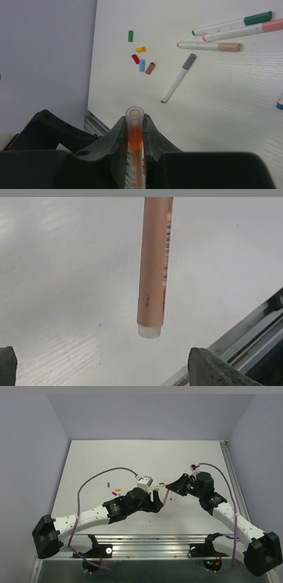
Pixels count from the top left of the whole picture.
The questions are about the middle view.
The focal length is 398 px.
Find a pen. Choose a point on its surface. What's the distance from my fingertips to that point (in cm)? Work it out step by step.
Where the fingertips would meet: pixel (101, 354), depth ≈ 14.9 cm
Pen: pixel (154, 235), depth ≈ 15.2 cm
Forward = object depth - fingertip depth = 15.2 - 14.9 = 0.3 cm
Right of the fingertips ≈ 2.0 cm
Down from the fingertips ≈ -4.5 cm
Distance = √(forward² + right² + down²) = √(0.3² + 2.0² + (-4.5)²) = 4.9 cm
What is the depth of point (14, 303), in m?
0.300
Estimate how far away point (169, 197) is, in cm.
14.9
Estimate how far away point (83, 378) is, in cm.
32.5
